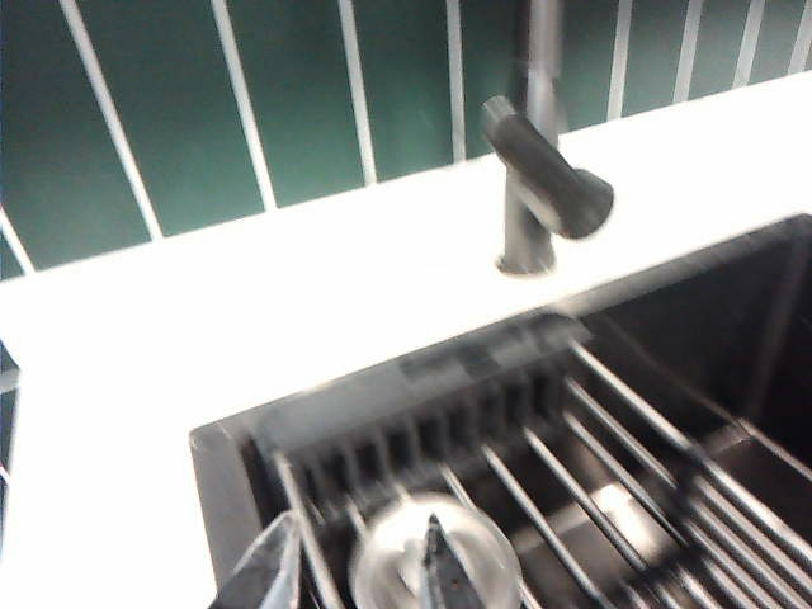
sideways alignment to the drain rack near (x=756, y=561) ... right 16.7 cm
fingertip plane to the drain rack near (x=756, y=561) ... 11.5 cm
